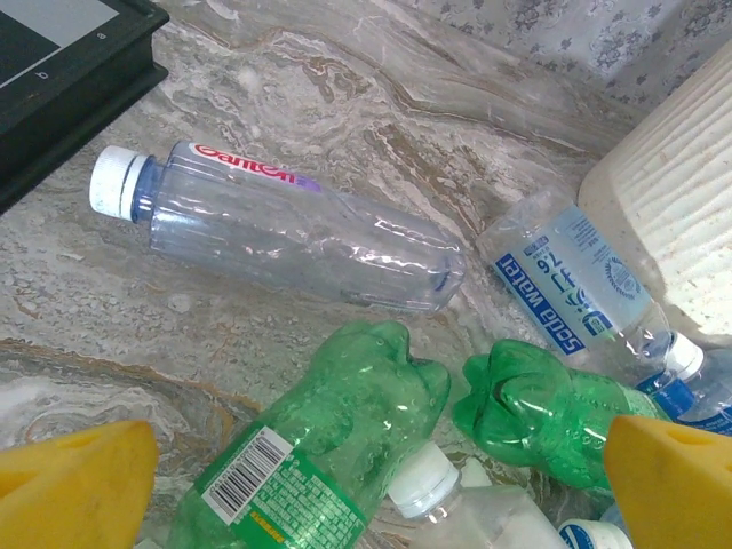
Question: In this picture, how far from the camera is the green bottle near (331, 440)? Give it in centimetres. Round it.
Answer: 16 cm

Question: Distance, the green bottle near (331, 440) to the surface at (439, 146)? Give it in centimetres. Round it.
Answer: 26 cm

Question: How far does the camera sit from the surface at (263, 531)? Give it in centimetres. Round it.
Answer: 14 cm

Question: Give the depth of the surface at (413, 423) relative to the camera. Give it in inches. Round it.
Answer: 7 in

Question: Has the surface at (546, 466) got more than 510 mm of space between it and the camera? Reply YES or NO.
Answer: NO

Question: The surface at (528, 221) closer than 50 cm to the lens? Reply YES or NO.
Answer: YES

